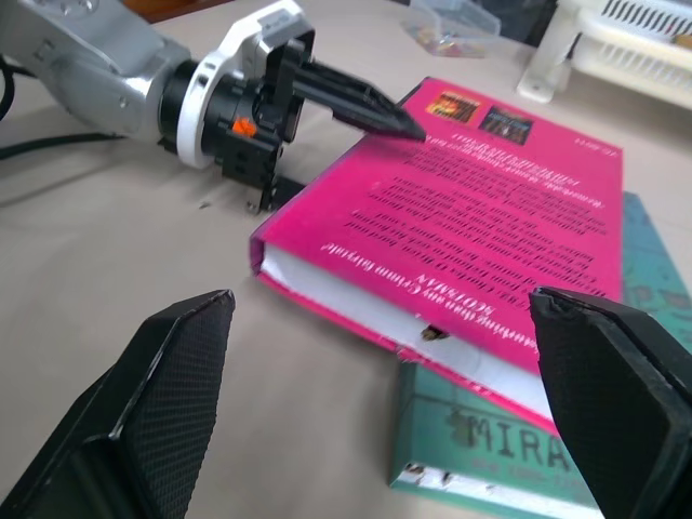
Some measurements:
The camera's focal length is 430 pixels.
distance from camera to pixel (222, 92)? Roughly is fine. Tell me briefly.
Its depth is about 23 cm.

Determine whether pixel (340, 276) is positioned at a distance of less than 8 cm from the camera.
No

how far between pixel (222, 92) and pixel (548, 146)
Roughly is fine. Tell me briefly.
About 21 cm, straight-line.

